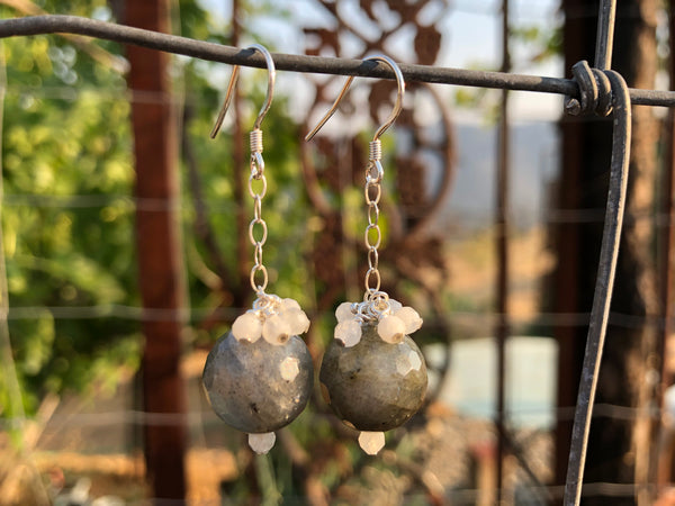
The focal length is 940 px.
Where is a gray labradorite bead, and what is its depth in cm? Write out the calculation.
Position in the image: (258, 382)
Edges: (204, 383), (312, 381)
Apparent size = sqrt((312 - 204)^2 + (383 - 381)^2) = 108 px
True size ≈ 1.6 cm
Distance from the camera = focal length * true size / apparent size = 940 * 1.6 / 108 = 13.9 cm
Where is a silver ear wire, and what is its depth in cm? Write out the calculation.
Position in the image: (347, 88)
Edges: (305, 138), (403, 79)
Apparent size = sqrt((403 - 305)^2 + (138 - 79)^2) = 114 px
True size ≈ 1.6 cm
Distance from the camera = focal length * true size / apparent size = 940 * 1.6 / 114 = 13.2 cm
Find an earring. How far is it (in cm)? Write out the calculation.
Position in the image: (260, 334)
Edges: (257, 44), (263, 452)
Apparent size = sqrt((263 - 257)^2 + (452 - 44)^2) = 408 px
True size ≈ 6.1 cm
Distance from the camera = focal length * true size / apparent size = 940 * 6.1 / 408 = 14.1 cm
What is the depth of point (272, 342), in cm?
13.9
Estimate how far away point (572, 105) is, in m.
0.134
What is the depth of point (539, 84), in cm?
13.2
